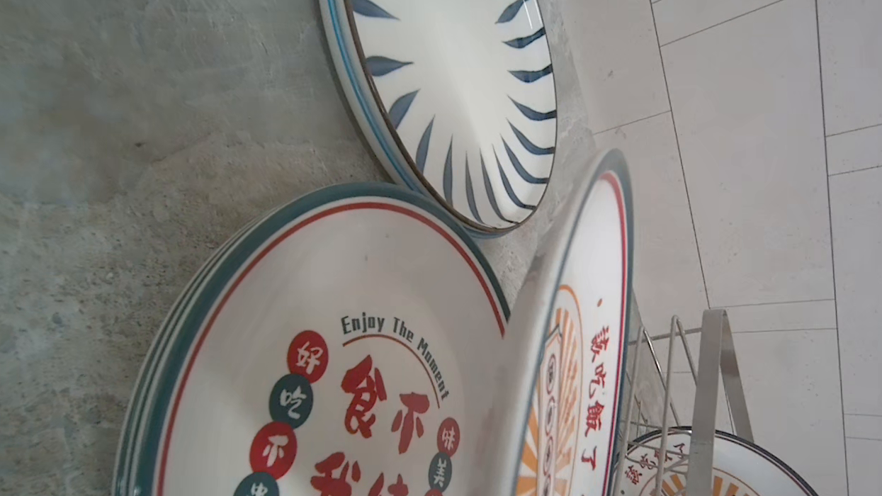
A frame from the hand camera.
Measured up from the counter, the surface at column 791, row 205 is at 16 cm.
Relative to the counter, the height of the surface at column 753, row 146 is 14 cm.
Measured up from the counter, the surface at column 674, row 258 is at 4 cm.
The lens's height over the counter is 17 cm.
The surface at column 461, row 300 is 3 cm above the counter.
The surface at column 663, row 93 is 6 cm above the counter.
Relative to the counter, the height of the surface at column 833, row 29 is 20 cm.
